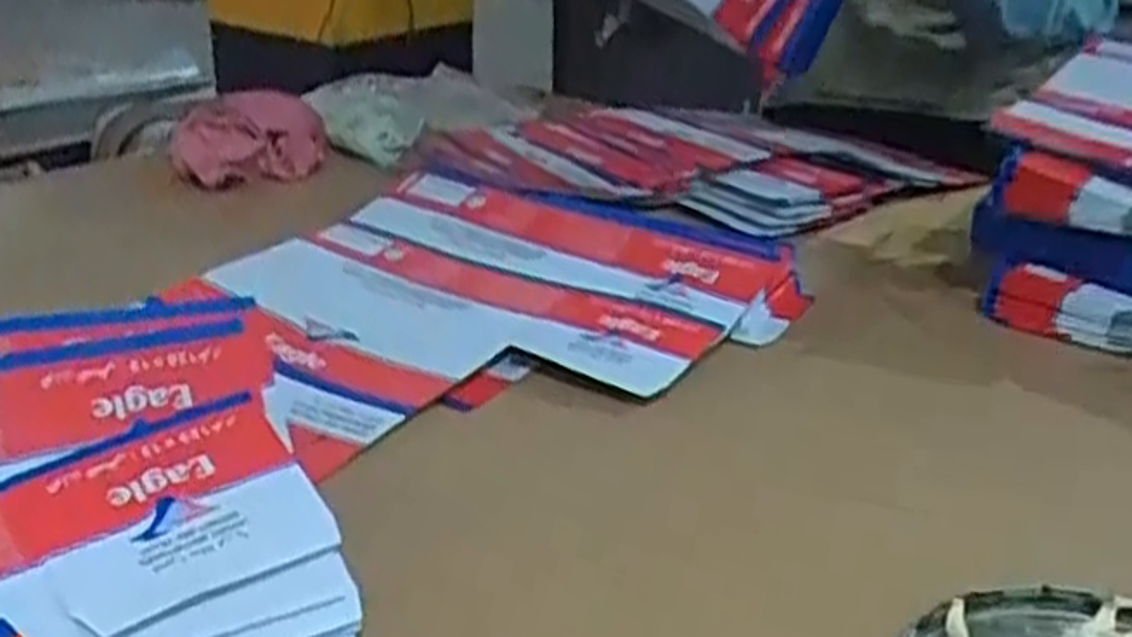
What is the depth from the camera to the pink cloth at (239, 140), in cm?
113.0
